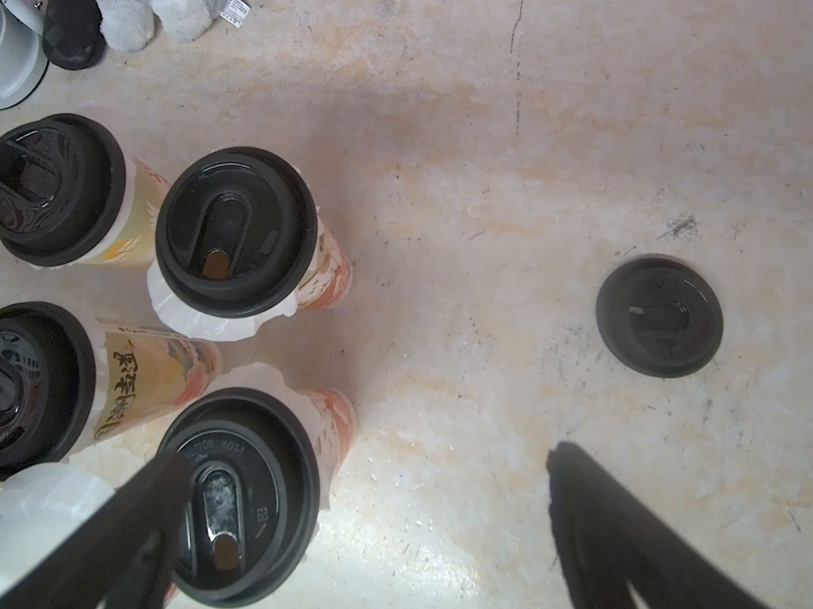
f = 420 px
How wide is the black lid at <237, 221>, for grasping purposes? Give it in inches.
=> 3.3in.
